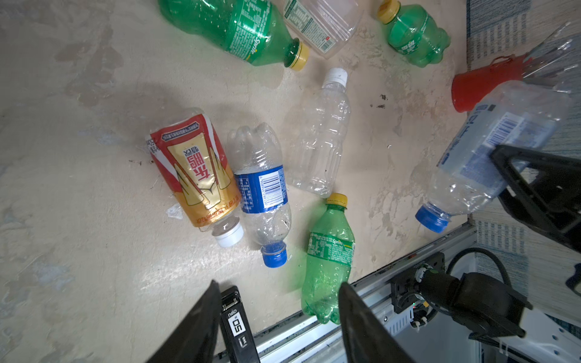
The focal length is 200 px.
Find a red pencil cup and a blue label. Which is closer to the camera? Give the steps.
Red pencil cup: pixel (473, 85), depth ~ 47.1 cm
Blue label: pixel (263, 185), depth ~ 21.3 cm
Comparison: 21.3 < 47.1
Closer: blue label
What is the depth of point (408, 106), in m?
0.42
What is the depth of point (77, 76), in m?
0.18
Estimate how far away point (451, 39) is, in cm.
49.9
